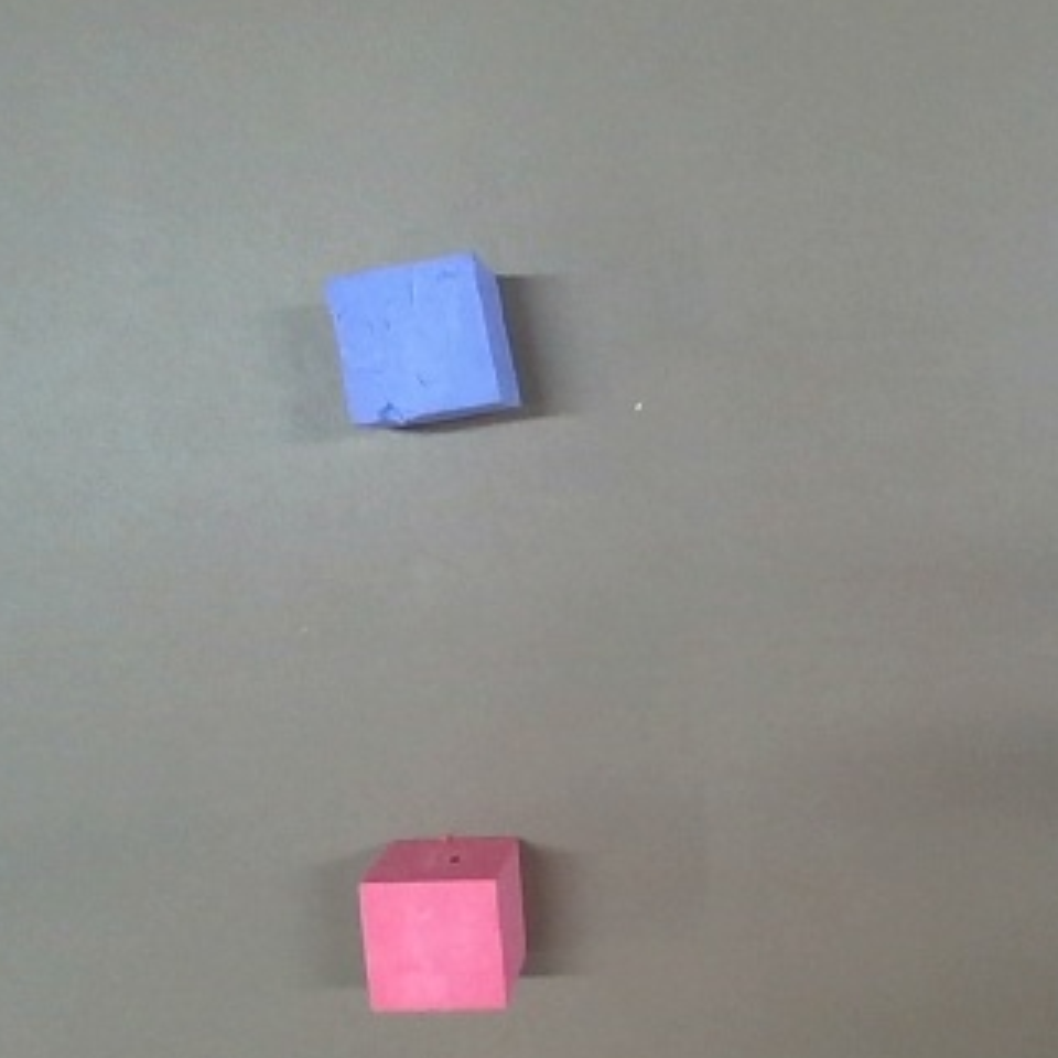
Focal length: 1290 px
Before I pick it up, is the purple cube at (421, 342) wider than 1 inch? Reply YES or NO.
YES

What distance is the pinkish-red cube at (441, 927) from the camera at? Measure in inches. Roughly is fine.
About 22 inches

